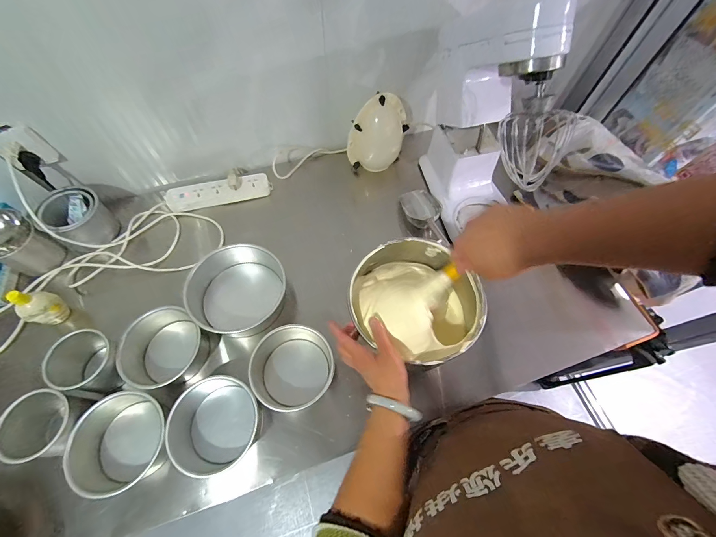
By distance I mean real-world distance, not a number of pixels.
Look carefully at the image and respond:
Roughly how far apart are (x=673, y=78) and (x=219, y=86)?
1247 mm

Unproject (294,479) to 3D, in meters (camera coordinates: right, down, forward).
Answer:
(-0.240, 0.797, 1.161)

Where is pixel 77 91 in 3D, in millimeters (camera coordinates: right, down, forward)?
(-557, -352, 612)

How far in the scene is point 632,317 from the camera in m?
0.744

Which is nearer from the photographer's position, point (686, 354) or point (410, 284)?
point (410, 284)

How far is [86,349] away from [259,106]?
67.2 cm

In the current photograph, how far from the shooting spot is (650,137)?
3.353 ft

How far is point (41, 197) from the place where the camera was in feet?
2.288

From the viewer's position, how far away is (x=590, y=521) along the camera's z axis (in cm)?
21.2

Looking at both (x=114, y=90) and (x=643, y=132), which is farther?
(x=643, y=132)

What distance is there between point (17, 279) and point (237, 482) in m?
0.696

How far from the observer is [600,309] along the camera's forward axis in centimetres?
79.2

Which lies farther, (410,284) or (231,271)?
(231,271)

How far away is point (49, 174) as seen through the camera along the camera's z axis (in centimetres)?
70.2

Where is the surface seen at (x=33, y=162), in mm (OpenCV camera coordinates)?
(-718, -234, 681)

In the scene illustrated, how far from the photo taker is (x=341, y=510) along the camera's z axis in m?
0.356

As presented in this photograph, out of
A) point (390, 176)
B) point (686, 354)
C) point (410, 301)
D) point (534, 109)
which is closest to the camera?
point (410, 301)

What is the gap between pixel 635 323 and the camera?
2.434 ft

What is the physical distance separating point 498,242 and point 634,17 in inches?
39.09

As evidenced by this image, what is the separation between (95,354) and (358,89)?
87.2cm

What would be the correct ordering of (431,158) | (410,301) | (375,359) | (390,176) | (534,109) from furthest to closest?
1. (390,176)
2. (431,158)
3. (534,109)
4. (410,301)
5. (375,359)

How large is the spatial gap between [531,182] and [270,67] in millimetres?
630

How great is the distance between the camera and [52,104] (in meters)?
0.617
